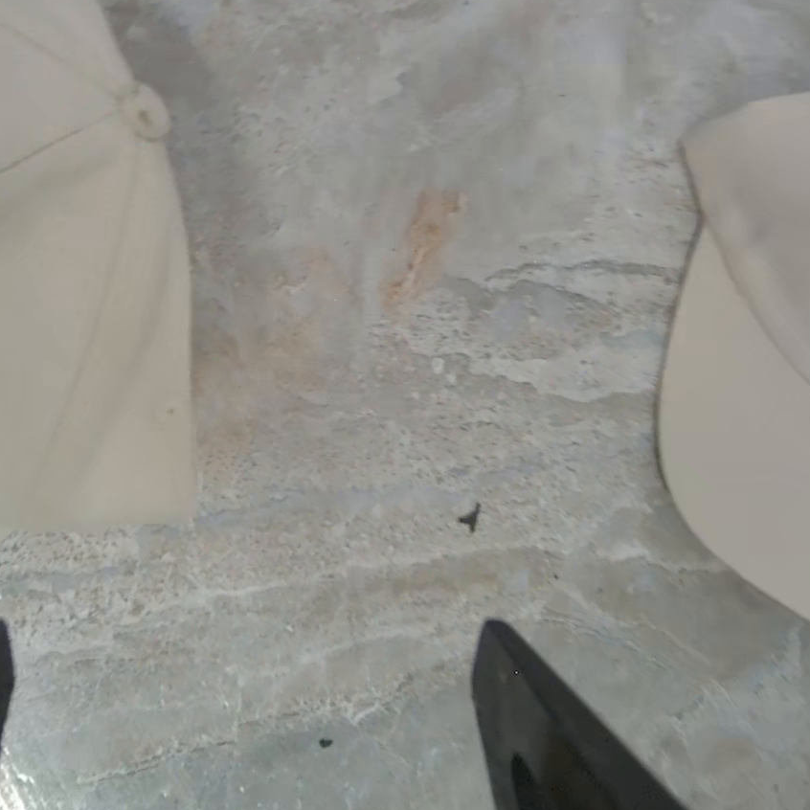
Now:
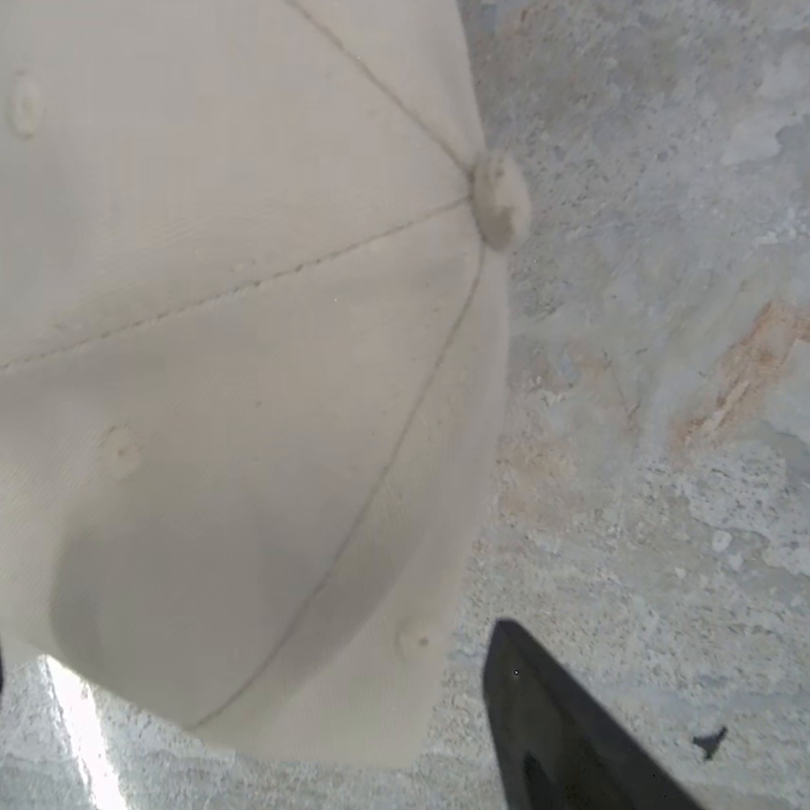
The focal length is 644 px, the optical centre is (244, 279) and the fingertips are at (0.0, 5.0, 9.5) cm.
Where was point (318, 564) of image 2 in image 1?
[75, 355]
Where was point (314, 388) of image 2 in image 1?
[52, 247]
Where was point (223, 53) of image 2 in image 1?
out of view
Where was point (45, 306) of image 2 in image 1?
out of view
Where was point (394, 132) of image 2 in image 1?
[62, 78]
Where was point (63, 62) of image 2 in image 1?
out of view
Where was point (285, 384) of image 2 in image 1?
[33, 249]
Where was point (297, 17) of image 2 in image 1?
out of view
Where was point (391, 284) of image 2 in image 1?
[79, 167]
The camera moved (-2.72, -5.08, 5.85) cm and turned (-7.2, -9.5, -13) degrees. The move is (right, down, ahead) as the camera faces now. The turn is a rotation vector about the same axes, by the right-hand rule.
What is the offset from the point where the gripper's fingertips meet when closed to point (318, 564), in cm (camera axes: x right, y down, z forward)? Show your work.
Match in image 1: (75, 355)
Lens distortion: small
With the camera's turn undone = (75, 355) rotated by (7.2, 9.5, 13) degrees = (182, 246)
Parallax in y = 246 - 564 = -318 px
Pixels from centre = 246 - 279 = -33 px
Depth = (focal length * move down - pixels from centre * move ahead) / parallax = (644 * (-5.08) - (-33) * 5.85) / (-318) = (-3271.52 - (-193.05)) / (-318) = -3078.47 / (-318) = 9.7 cm
Right of the camera ~ 1.1 cm
Down from the camera ~ 4.0 cm
Offset = (right, down, depth) - fingertips = (1.1, 4.0, 9.7) - (0.0, 5.0, 9.5) = (1.1, -1.0, 0.2) cm
Between the fingers? maybe
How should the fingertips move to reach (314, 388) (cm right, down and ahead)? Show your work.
Match in image 1: (52, 247)
Lens distortion: small
With the camera's turn undone = (52, 247) rotated by (7.2, 9.5, 13) degrees = (182, 138)
Parallax in y = 138 - 388 = -250 px
Pixels from centre = 138 - 279 = -141 px
Depth = (focal length * move down - pixels from centre * move ahead) / parallax = (644 * (-5.08) - (-141) * 5.85) / (-250) = (-3271.52 - (-824.85)) / (-250) = -2446.67 / (-250) = 9.8 cm
Right of the camera ~ 1.1 cm
Down from the camera ~ 1.5 cm
Offset = (right, down, depth) - fingertips = (1.1, 1.5, 9.8) - (0.0, 5.0, 9.5) = (1.1, -3.5, 0.3) cm
Between the fingers? no
